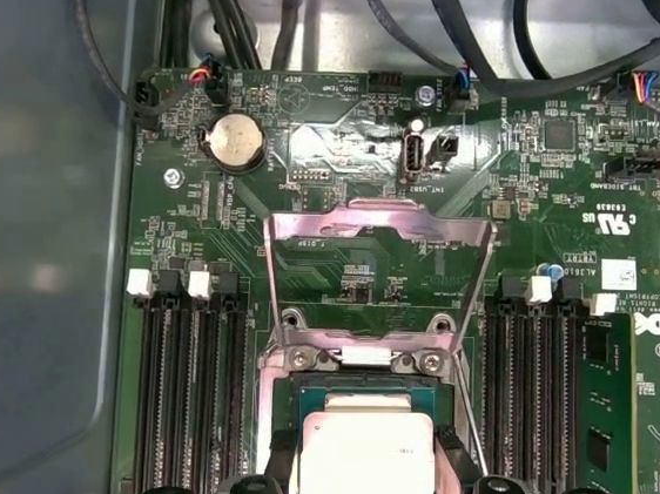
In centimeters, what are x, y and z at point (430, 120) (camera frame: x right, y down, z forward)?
(3.9, -4.9, 17.9)

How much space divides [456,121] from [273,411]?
0.419 ft

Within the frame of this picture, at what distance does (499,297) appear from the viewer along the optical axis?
15.8 cm

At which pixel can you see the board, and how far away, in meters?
[201, 239], 0.175 meters

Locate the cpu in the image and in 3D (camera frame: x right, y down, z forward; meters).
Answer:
(358, 464), at (0.009, 0.068, 0.145)

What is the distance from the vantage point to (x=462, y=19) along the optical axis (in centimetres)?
13.5

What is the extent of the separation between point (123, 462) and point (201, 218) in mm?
92

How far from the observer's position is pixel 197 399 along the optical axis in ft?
0.545

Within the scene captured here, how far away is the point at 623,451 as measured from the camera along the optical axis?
0.448 ft

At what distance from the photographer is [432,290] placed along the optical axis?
0.564ft

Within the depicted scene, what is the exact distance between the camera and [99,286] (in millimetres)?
162

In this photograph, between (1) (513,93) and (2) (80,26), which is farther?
(1) (513,93)

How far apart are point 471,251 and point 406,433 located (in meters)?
0.070

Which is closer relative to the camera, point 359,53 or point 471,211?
point 471,211

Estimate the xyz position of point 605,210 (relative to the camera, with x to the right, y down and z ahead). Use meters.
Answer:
(0.105, -0.014, 0.174)

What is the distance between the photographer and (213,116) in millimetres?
181

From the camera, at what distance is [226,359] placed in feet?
0.550

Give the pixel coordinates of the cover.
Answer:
[378, 212]

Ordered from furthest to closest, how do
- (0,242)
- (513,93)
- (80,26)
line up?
1. (513,93)
2. (80,26)
3. (0,242)

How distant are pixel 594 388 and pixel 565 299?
3.2 centimetres
